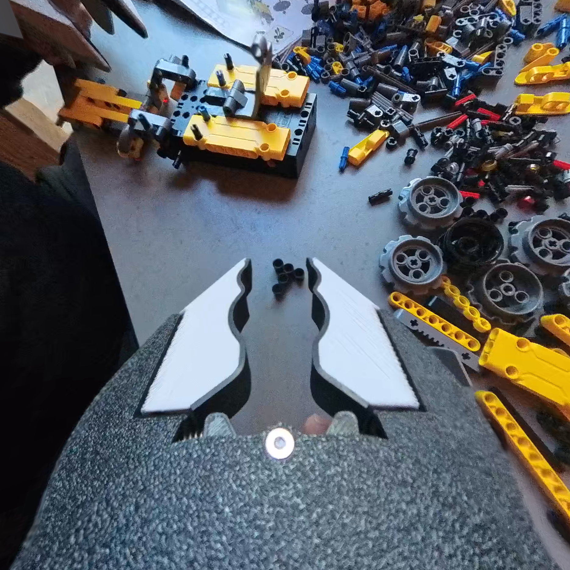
1. What's the camera's distance to the spot at pixel (450, 226)? Tell me briefly.
Its depth is about 16.4 centimetres.
2. So which is further, the spot at pixel (354, 326) or the spot at pixel (236, 507)? Tell me briefly.
The more distant is the spot at pixel (354, 326).
3. Tell me how far into the scene the spot at pixel (267, 394) sits, measured from the camera. Tell me briefly.
Roughly 15.5 centimetres.
4. How far into the scene is the spot at pixel (379, 186), counting from the camera? Tell me briefly.
Looks like 18.3 centimetres.
5. Compare the depth of the spot at pixel (368, 2) and the spot at pixel (52, 192); which is closer to the camera? Tell me briefly.
The spot at pixel (368, 2), it seems.
6. What's the 3D distance the spot at pixel (368, 2) to the spot at pixel (450, 226)? Tell me briefly.
22.4 centimetres
